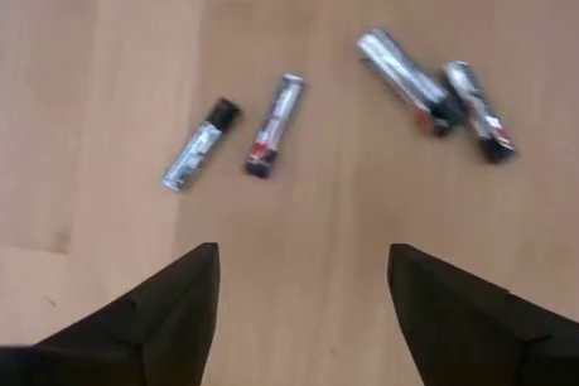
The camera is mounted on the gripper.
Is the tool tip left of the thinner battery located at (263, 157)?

No.

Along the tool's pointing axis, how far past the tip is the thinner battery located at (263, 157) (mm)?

Something like 60mm.

